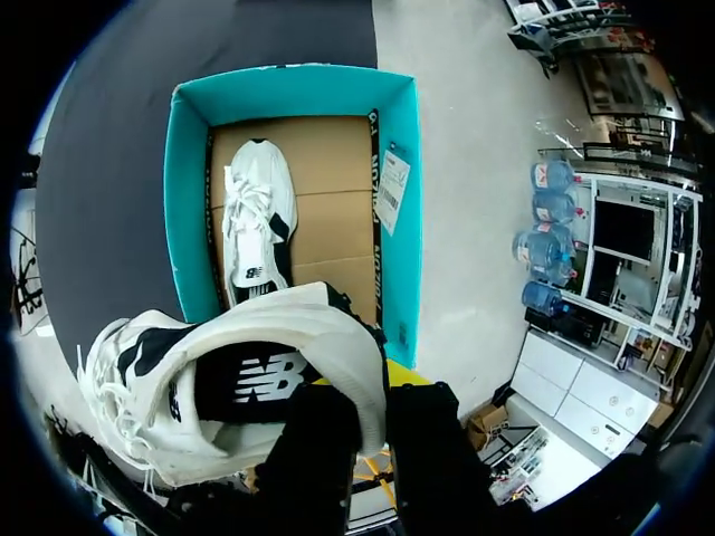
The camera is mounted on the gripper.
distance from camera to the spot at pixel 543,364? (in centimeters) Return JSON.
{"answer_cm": 195.4}

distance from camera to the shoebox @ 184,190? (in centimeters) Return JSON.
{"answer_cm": 19.4}

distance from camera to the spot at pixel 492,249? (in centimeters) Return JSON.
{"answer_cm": 162.0}

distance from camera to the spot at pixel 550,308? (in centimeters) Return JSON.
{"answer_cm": 169.2}

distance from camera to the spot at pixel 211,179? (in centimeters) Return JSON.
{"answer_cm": 27.8}

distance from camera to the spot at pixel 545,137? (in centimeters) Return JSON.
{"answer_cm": 162.6}

